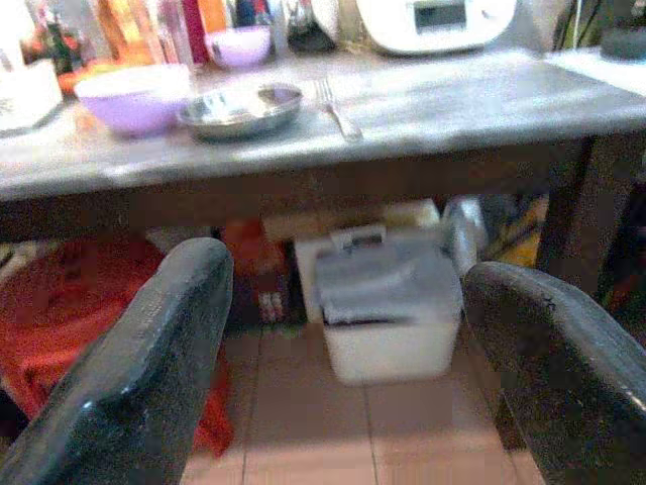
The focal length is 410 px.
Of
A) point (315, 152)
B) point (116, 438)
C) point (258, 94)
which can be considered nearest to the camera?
point (116, 438)

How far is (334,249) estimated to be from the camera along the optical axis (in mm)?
1035

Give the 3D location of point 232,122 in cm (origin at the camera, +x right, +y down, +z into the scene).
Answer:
(-10.1, -12.7, 44.1)

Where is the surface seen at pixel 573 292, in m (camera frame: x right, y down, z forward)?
(0.046, 0.010, 0.076)

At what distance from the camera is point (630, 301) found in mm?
998

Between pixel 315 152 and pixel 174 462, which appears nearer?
pixel 174 462

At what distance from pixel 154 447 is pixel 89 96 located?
53.1 cm

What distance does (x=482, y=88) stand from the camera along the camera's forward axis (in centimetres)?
55.3

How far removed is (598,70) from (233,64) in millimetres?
635

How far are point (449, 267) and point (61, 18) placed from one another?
99.6 cm

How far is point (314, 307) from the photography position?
116.3 centimetres

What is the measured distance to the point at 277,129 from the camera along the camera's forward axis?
0.471 m

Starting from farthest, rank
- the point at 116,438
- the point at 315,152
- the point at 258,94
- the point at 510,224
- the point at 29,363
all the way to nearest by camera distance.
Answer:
the point at 510,224
the point at 29,363
the point at 258,94
the point at 315,152
the point at 116,438

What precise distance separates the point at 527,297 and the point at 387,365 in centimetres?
95.7

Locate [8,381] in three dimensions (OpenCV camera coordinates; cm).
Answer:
(-55.5, 24.5, 71.4)

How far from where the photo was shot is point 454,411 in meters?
0.924

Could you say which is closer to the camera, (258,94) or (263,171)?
(263,171)

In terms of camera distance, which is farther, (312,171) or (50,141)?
(50,141)

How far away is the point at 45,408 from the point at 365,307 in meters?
0.854

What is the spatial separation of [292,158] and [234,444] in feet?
2.461

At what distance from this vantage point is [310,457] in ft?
2.884

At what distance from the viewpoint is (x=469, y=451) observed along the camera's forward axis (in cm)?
85.5

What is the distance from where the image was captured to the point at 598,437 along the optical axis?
0.061m
